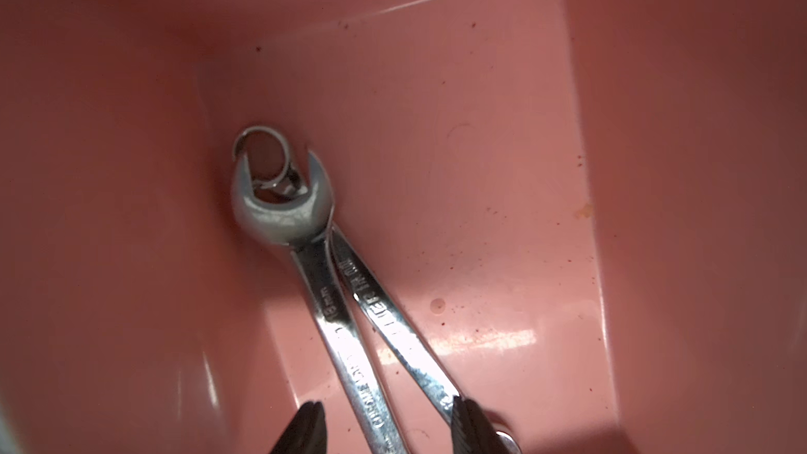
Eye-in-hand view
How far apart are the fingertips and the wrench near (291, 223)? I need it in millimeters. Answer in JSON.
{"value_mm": 67}

